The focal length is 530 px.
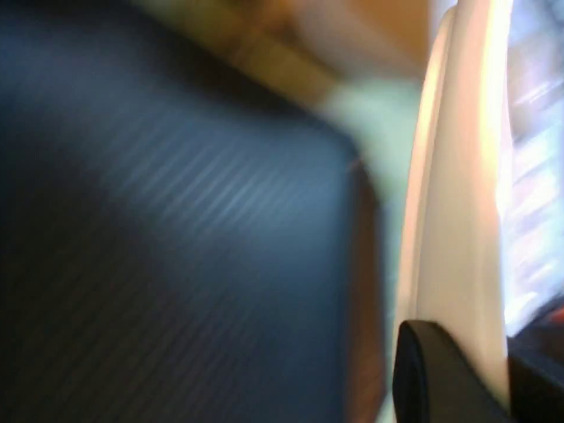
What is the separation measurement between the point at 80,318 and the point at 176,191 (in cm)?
9.9

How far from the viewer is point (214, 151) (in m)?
0.352

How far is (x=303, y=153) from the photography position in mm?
429

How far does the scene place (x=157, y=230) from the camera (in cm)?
31.1

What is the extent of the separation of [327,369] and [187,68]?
10.07 inches

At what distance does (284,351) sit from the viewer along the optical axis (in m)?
0.389

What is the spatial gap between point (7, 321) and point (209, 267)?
5.27 inches

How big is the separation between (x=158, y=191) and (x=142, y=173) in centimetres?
1.6

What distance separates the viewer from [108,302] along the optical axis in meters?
0.276

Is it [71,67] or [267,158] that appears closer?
[71,67]

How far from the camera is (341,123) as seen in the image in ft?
1.534

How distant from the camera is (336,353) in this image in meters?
0.439

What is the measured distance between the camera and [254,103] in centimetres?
38.3

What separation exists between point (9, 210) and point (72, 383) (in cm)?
9.0

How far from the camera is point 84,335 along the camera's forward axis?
26.3cm

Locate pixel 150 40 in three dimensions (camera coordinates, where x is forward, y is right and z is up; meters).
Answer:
(0.309, -0.077, 0.100)

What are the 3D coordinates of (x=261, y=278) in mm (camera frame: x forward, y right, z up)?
(380, -15, -48)

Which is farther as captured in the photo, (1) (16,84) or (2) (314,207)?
(2) (314,207)

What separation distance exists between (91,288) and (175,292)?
2.32 inches

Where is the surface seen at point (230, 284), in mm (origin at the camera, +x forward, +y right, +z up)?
(355, -35, -49)
